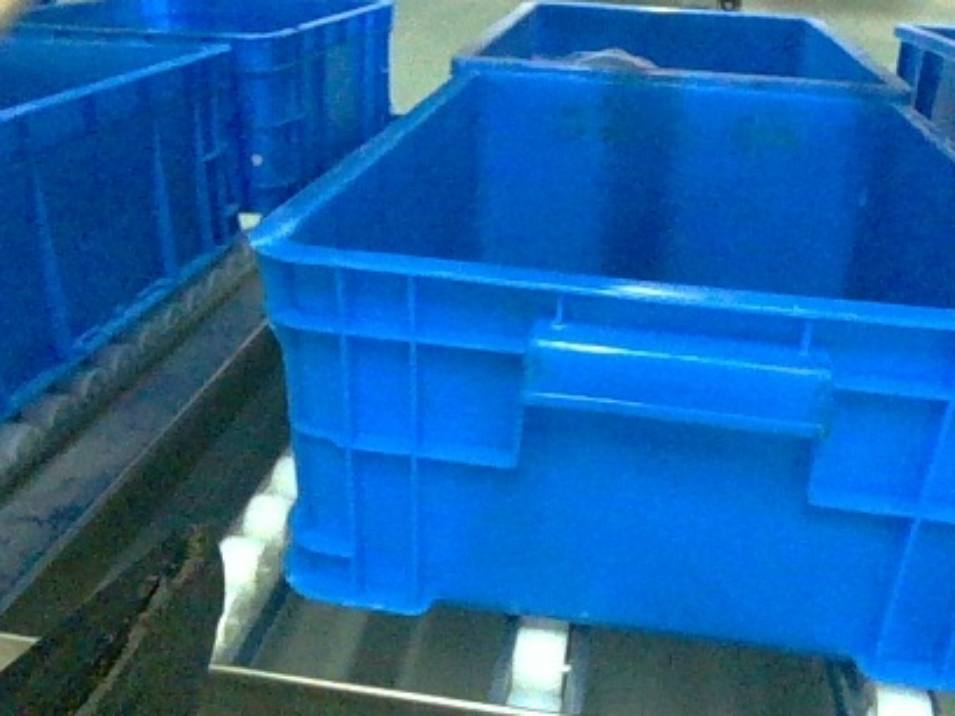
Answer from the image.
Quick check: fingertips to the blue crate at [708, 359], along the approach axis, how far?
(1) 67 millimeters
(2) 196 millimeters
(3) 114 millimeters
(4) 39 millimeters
(2)
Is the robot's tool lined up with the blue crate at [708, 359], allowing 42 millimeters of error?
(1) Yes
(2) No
(2)
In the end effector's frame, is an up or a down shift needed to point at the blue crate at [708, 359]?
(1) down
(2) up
(1)
